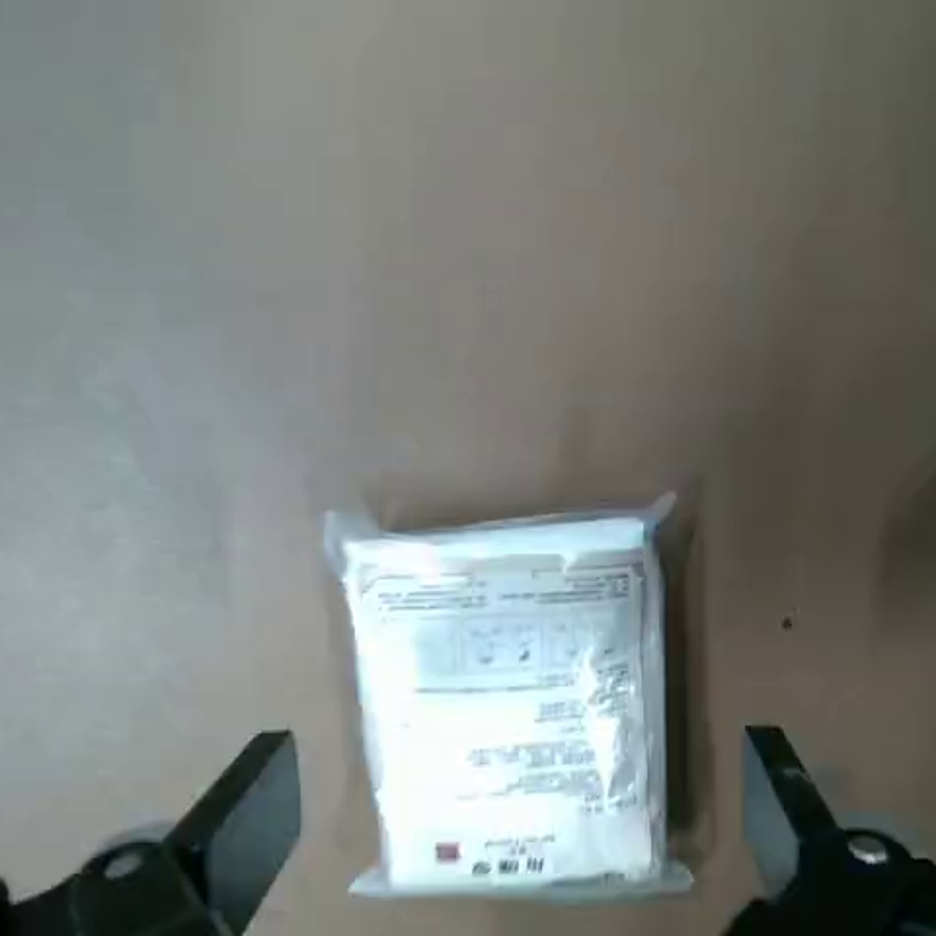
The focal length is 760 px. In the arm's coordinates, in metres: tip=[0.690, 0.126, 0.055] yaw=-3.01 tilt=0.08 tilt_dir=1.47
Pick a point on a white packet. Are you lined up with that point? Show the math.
White packet: pixel (511, 642)
Where the gripper would land: (534, 682)
Error right in the image ≈ -0.006 m
Error up in the image ≈ 0.010 m
Image right, in the arm's axes = (cos(yaw), sin(yaw)) = (cos(-3.01), sin(-3.01)) = (-0.991, -0.131)
Image up, in the arm's axes = (-sin(yaw), cos(yaw)) = (0.131, -0.991)
Move = error right × image right + error up × image up = -0.006 × (-0.991, -0.131) + 0.010 × (0.131, -0.991) = (0.007, -0.009) m
Goal = tip + move = (0.690, 0.126) + (0.007, -0.009) = (0.697, 0.117) m
Length of the move = √(0.007² + (-0.009)²) = 0.011 m
Lined up (within 0.02 m)? 0.011 < 0.02, so yes
